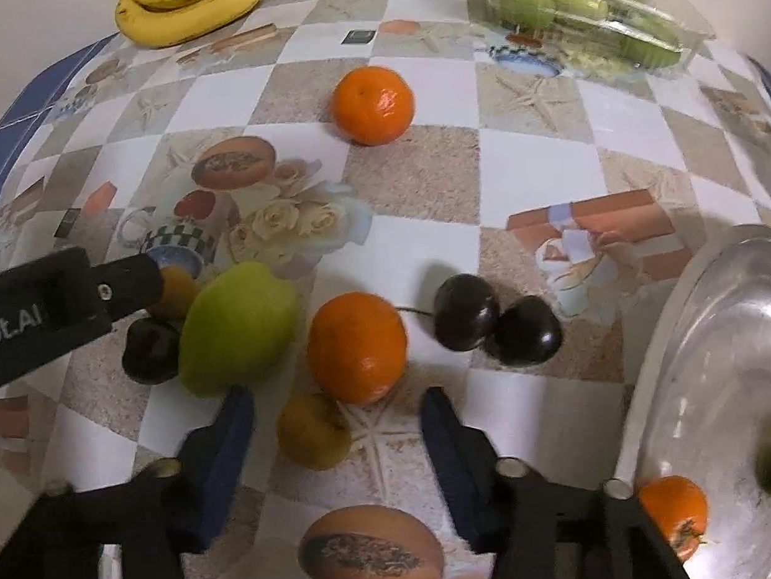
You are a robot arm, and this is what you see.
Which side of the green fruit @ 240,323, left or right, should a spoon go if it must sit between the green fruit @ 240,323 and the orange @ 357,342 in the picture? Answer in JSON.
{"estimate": "right"}

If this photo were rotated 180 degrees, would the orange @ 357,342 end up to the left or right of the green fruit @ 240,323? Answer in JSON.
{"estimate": "left"}

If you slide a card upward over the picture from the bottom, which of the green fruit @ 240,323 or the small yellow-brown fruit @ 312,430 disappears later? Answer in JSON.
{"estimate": "the green fruit"}

